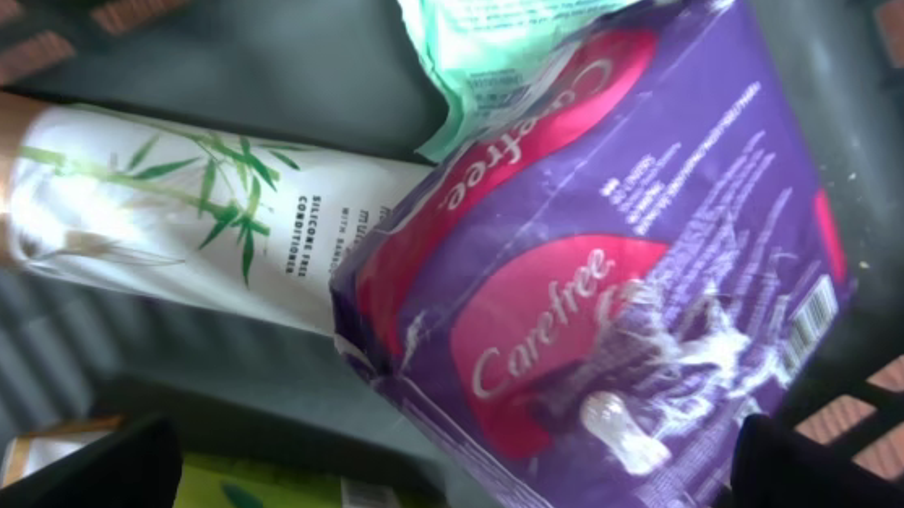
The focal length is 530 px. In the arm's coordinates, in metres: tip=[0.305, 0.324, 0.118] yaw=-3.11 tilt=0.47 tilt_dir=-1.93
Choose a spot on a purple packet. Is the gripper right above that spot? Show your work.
Purple packet: at (591, 296)
Spot straight below the gripper: (429, 417)
Offset right in the picture ≈ 0.034 m
Offset up in the picture ≈ 0.025 m
Picture right, in the arm's axes = (cos(yaw), sin(yaw)) = (cos(-3.11), sin(-3.11)) = (-1.000, -0.032)
Picture up, in the arm's axes = (-sin(yaw), cos(yaw)) = (0.032, -1.000)
Move = offset right × picture right + offset up × picture up = 0.034 × (-1.000, -0.032) + 0.025 × (0.032, -1.000) = (-0.033, -0.026) m
Goal = tip + move = (0.305, 0.324) + (-0.033, -0.026) = (0.272, 0.298) m
Distance to move = √((-0.033)² + (-0.026)²) = 0.042 m
Lined up (within 0.02 m)? 0.042 ≥ 0.02, so no
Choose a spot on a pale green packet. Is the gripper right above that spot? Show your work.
Pale green packet: at (489, 13)
Spot straight below the gripper: (429, 417)
Offset right in the picture ≈ 0.029 m
Offset up in the picture ≈ 0.111 m
Picture right, in the arm's axes = (cos(yaw), sin(yaw)) = (cos(-3.11), sin(-3.11)) = (-1.000, -0.032)
Picture up, in the arm's axes = (-sin(yaw), cos(yaw)) = (0.032, -1.000)
Move = offset right × picture right + offset up × picture up = 0.029 × (-1.000, -0.032) + 0.111 × (0.032, -1.000) = (-0.025, -0.112) m
Goal = tip + move = (0.305, 0.324) + (-0.025, -0.112) = (0.280, 0.212) m
Distance to move = √((-0.025)² + (-0.112)²) = 0.115 m
Lined up (within 0.02 m)? 0.115 ≥ 0.02, so no
